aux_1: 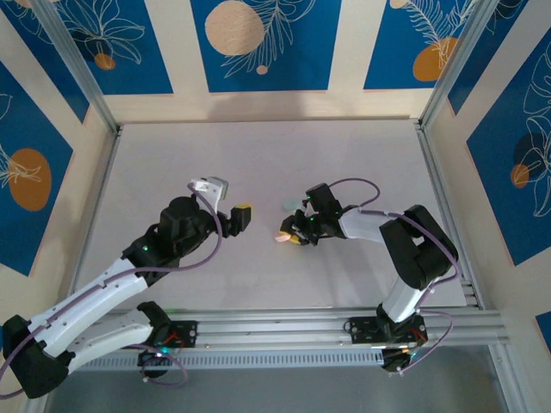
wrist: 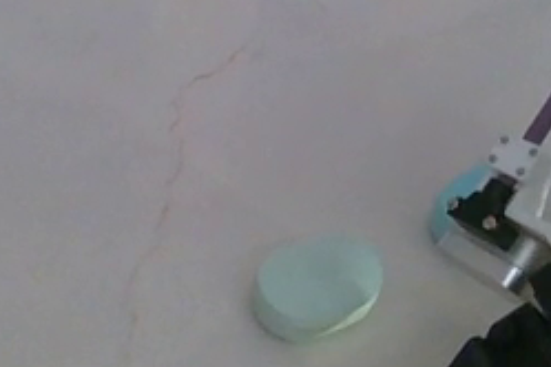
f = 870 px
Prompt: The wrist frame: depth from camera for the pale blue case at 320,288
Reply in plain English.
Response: 39.4cm.

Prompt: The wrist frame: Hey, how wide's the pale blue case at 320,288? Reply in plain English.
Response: Somewhere near 6.1cm.

